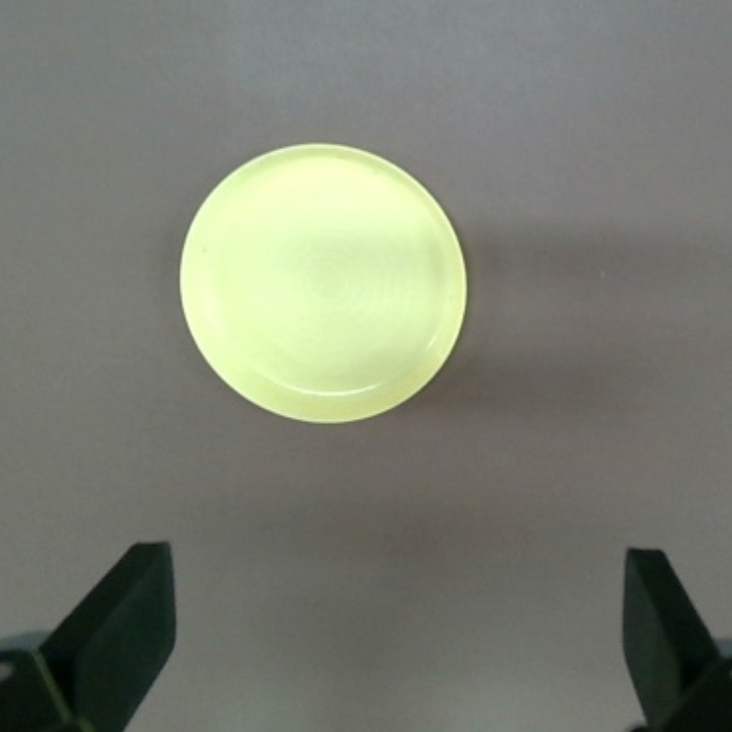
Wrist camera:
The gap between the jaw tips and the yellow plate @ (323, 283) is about 14.3 inches.
